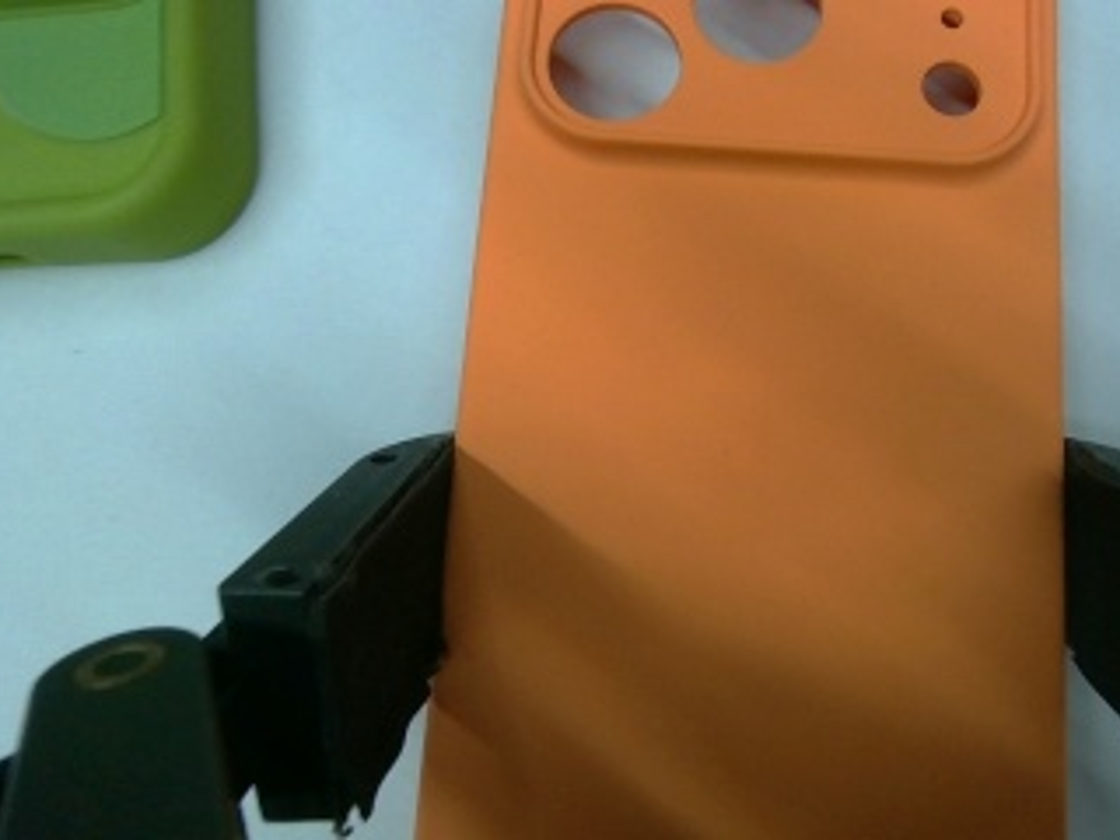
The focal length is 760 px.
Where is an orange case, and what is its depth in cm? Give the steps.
Position in the image: (754, 582)
Edges: (460, 420), (1058, 420)
Apparent span = 1058 − 460 = 598 px
Actual span ≈ 6.6 cm
Depth = focal length × actual span / apparent span = 760 × 6.6 / 598 = 8.4 cm
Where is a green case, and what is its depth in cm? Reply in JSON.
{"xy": [96, 92], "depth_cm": 10.3}
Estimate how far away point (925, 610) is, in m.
0.080
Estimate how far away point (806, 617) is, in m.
0.080
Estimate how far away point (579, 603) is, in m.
0.081
